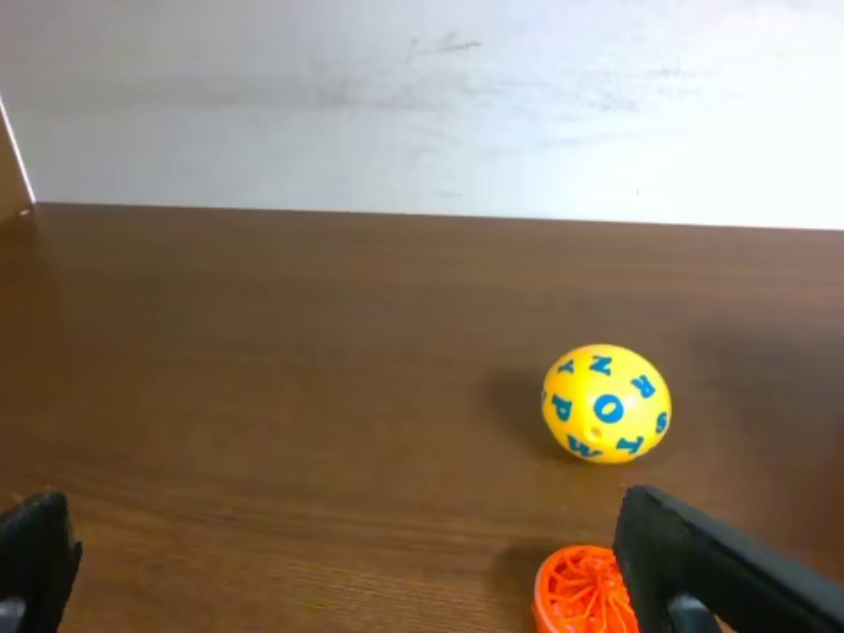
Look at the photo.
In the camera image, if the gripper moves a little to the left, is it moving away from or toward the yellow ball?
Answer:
Away from
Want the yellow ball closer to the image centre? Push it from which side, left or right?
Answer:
Right
